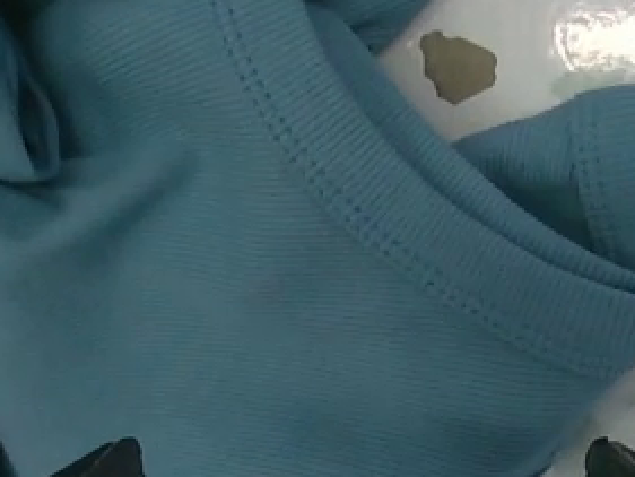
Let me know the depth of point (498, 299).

7.3 inches.

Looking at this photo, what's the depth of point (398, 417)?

8.0 inches.

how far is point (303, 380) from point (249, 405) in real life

0.7 inches.

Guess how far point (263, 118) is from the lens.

7.5 inches.

